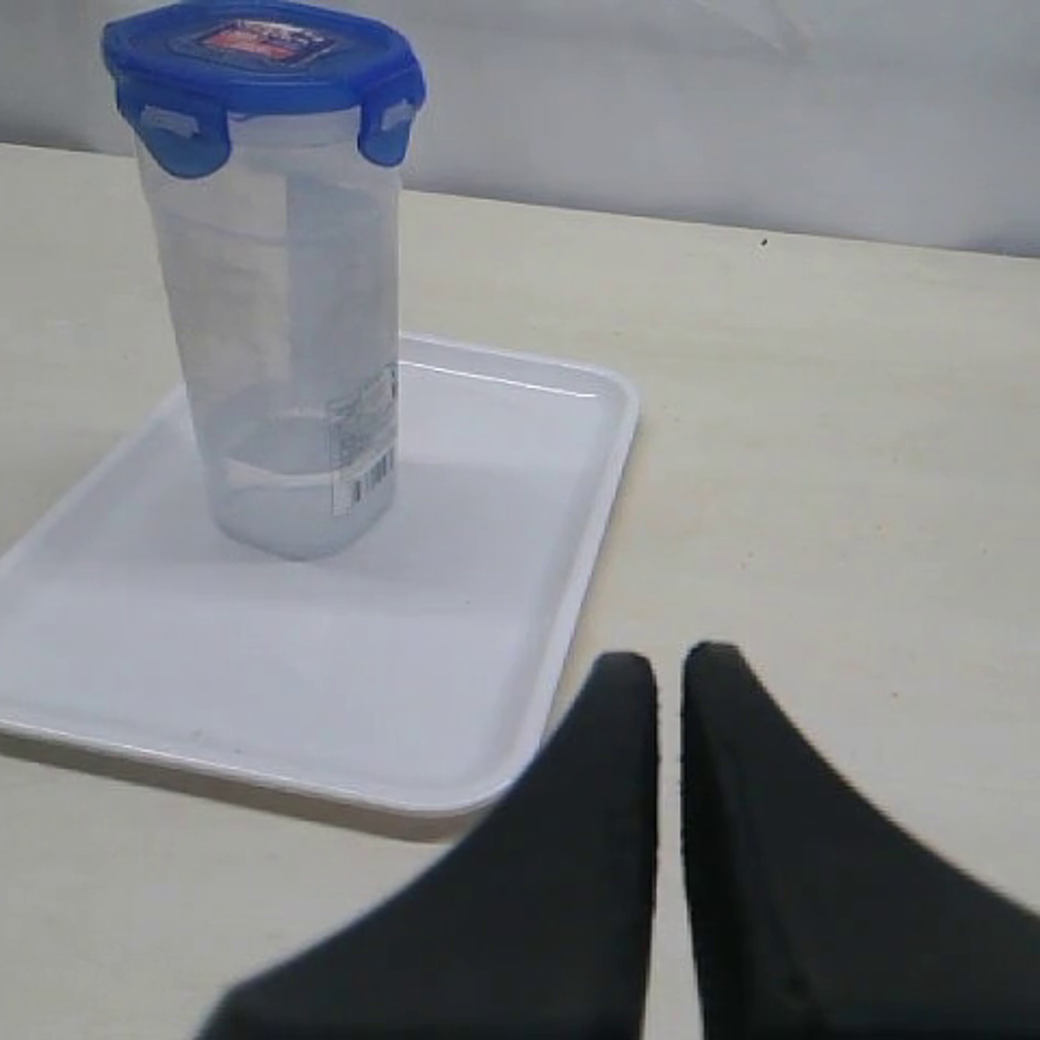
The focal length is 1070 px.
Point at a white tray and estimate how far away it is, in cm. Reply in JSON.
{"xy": [380, 677], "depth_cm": 35.8}
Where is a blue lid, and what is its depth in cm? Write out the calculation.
Location: (187, 63)
Edges: (118, 93), (421, 76)
Size in the image = sqrt((421 - 118)^2 + (93 - 76)^2) = 303 px
Real size: about 8.0 cm
Distance from the camera = focal length * real size / size in the image = 1070 * 8.0 / 303 = 28.3 cm
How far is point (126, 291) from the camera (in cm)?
54.5
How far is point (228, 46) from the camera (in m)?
0.295
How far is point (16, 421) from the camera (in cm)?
44.6
